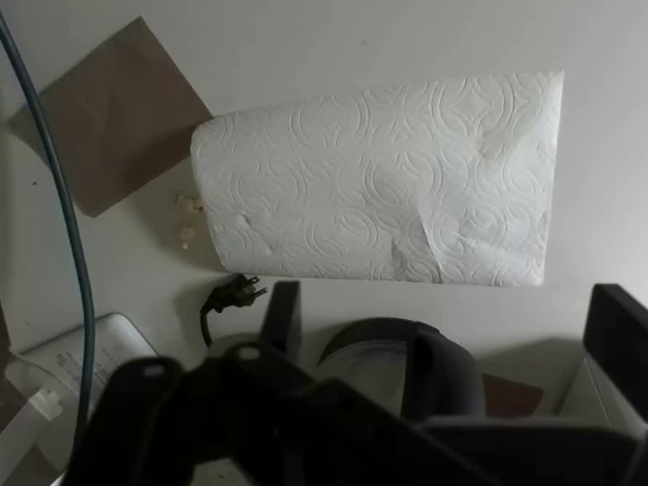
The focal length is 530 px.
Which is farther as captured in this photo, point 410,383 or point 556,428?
point 410,383

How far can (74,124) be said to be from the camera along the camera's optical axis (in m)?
0.472

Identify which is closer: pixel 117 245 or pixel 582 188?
pixel 582 188

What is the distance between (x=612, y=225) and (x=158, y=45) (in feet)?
1.278

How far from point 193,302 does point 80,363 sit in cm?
12.6

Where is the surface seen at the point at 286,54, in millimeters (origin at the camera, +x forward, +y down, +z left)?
(409, -144, 29)

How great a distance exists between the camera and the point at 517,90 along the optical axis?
38.7 cm

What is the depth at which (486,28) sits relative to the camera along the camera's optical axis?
373 millimetres

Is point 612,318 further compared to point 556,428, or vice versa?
point 612,318

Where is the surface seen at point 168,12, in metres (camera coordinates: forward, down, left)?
(0.411, -0.176, 0.118)

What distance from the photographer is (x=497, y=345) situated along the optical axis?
49.7 cm

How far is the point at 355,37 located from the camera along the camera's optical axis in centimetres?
39.3

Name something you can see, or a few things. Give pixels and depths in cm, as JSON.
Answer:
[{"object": "paper towel", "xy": [380, 182], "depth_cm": 41.9}]

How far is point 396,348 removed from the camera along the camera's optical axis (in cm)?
46.6

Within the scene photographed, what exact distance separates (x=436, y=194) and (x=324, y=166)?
91 millimetres

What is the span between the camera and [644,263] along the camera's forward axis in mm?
433

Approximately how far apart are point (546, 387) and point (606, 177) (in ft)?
0.708

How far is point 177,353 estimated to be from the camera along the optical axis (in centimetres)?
57.8
